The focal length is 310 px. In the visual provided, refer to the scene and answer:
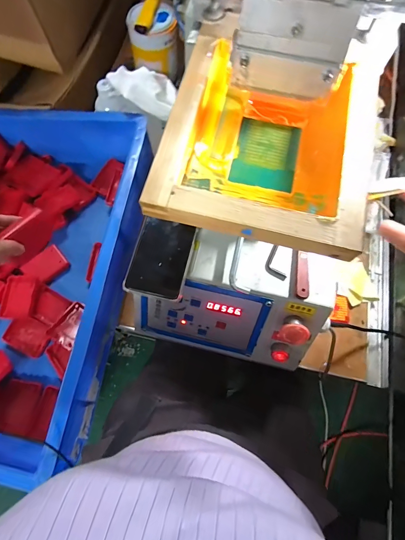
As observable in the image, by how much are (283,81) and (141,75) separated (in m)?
0.335

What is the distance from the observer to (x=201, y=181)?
1.058 feet

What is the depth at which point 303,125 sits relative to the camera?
0.344 meters

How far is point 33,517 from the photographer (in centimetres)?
19.9

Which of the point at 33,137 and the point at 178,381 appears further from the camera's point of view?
the point at 33,137

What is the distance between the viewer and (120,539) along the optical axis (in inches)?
8.04

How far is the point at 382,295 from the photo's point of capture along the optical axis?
2.015ft

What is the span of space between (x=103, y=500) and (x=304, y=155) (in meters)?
0.356

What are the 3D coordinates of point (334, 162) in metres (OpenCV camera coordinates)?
(0.135, -0.110, 0.330)

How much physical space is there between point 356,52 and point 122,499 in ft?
1.579

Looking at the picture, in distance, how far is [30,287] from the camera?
0.560 meters

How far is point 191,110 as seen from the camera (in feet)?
1.048

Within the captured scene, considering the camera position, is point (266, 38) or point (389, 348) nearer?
point (266, 38)

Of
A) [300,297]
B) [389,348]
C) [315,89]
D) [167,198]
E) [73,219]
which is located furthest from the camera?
[73,219]

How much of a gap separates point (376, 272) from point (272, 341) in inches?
11.95

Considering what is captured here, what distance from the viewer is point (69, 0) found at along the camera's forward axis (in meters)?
0.648

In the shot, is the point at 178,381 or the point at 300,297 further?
the point at 178,381

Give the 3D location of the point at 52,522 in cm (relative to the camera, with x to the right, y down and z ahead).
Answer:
(-9.8, 16.5, 19.8)

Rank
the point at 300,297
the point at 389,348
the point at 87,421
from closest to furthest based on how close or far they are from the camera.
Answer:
the point at 300,297
the point at 87,421
the point at 389,348

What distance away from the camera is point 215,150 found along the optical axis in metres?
0.336

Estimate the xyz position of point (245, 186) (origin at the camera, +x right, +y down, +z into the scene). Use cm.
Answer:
(4.3, -8.5, 32.2)

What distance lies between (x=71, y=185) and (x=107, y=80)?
0.215 metres

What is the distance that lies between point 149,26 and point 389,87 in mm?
500
